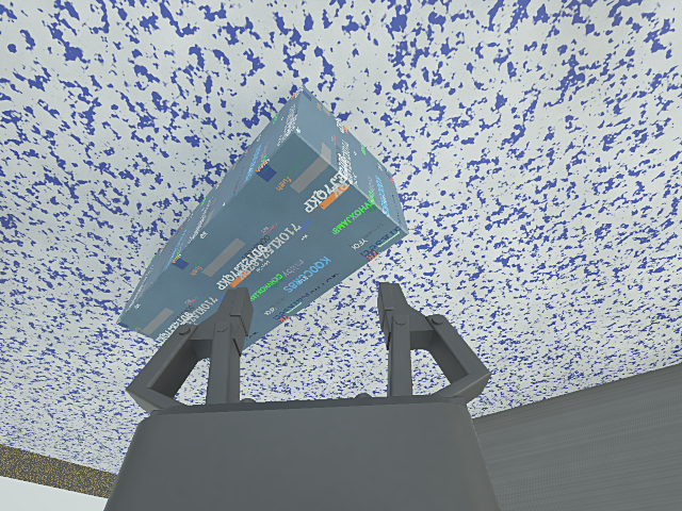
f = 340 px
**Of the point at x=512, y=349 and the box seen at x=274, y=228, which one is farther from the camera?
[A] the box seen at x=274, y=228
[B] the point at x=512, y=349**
B

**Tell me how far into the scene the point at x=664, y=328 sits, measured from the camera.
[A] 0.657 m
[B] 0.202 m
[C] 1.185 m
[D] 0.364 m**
D

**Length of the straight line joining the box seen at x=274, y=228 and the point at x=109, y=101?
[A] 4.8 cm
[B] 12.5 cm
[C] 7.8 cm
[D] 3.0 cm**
B

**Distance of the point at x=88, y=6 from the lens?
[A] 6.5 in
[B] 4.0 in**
A

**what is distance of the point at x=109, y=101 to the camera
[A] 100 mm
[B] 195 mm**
B

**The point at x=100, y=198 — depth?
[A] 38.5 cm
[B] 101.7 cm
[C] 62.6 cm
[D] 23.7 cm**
D

